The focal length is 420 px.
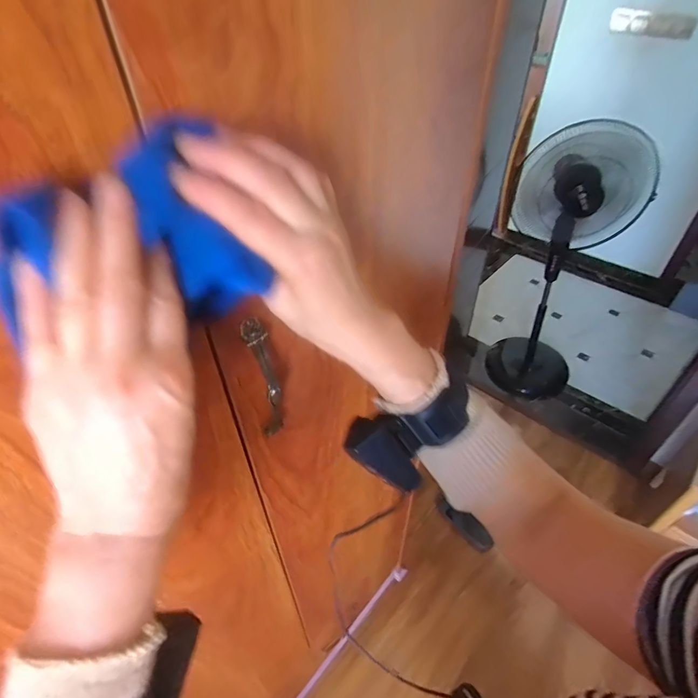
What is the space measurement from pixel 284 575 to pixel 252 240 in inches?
22.30

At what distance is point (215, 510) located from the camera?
0.414m

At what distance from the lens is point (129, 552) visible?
0.198m

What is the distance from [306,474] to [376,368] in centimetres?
29.7

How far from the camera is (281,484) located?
19.71 inches

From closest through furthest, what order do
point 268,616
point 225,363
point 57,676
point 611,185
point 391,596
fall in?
point 57,676 → point 225,363 → point 268,616 → point 611,185 → point 391,596

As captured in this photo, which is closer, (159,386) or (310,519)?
(159,386)

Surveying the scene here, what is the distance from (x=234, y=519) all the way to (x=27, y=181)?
14.59 inches

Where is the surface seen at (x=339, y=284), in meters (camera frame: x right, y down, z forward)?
(-0.006, -0.040, 0.260)

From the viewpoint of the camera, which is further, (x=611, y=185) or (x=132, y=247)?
(x=611, y=185)

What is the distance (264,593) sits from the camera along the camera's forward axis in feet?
2.004

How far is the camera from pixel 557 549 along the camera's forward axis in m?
0.309

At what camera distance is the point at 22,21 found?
0.162 metres

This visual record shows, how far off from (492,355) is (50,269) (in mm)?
2115

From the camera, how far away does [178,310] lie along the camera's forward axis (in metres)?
0.225

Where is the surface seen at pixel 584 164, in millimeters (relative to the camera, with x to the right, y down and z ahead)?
(749, -584, 1345)

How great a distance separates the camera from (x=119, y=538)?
19.9cm

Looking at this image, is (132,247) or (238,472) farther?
(238,472)

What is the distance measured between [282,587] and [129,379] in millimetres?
573

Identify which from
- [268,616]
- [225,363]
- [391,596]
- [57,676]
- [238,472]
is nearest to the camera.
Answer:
[57,676]

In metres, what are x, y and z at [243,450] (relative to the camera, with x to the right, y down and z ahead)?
(-0.102, 0.097, 0.407)

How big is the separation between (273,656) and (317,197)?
0.881m

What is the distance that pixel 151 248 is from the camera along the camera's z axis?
21.7cm
